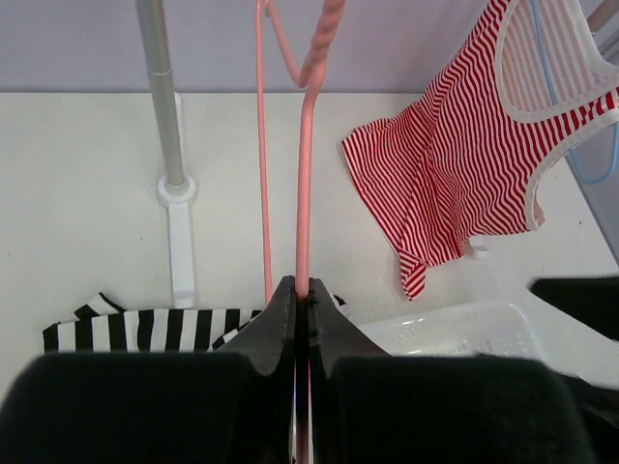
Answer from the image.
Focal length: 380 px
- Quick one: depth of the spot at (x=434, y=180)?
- Close to 66.1 cm.
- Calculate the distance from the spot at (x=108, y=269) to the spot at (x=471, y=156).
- Approximately 54.3 cm.
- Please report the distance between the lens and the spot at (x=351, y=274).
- About 60.0 cm.
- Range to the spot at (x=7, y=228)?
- Roughly 52.0 cm.
